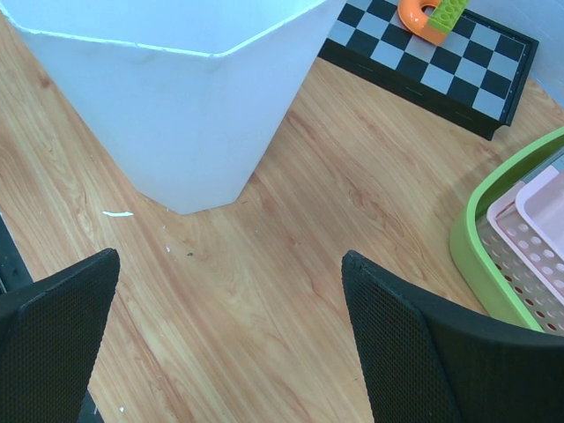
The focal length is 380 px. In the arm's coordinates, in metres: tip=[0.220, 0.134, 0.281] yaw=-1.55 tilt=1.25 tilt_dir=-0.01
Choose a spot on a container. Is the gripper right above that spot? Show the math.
Container: at (178, 74)
Spot straight below the gripper: (214, 322)
Gap right in the picture ≈ -0.025 m
Gap up in the picture ≈ 0.086 m
Picture right, in the arm's axes = (cos(yaw), sin(yaw)) = (cos(-1.55), sin(-1.55)) = (0.021, -1.000)
Picture up, in the arm's axes = (-sin(yaw), cos(yaw)) = (1.000, 0.021)
Move = gap right · picture right + gap up · picture up = -0.025 · (0.021, -1.000) + 0.086 · (1.000, 0.021) = (0.085, 0.027) m
Goal = tip + move = (0.220, 0.134) + (0.085, 0.027) = (0.305, 0.161) m
Length of the move = √(0.085² + 0.027²) = 0.089 m
Lined up (within 0.02 m)? 0.089 ≥ 0.02, so no
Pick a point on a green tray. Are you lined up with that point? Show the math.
Green tray: at (503, 304)
Spot straight below the gripper: (214, 322)
Gap right in the picture ≈ 0.282 m
Gap up in the picture ≈ 0.014 m
Picture right, in the arm's axes = (cos(yaw), sin(yaw)) = (cos(-1.55), sin(-1.55)) = (0.021, -1.000)
Picture up, in the arm's axes = (-sin(yaw), cos(yaw)) = (1.000, 0.021)
Move = gap right · picture right + gap up · picture up = 0.282 · (0.021, -1.000) + 0.014 · (1.000, 0.021) = (0.020, -0.282) m
Goal = tip + move = (0.220, 0.134) + (0.020, -0.282) = (0.240, -0.148) m
Length of the move = √(0.020² + (-0.282)²) = 0.283 m
Lined up (within 0.02 m)? 0.283 ≥ 0.02, so no
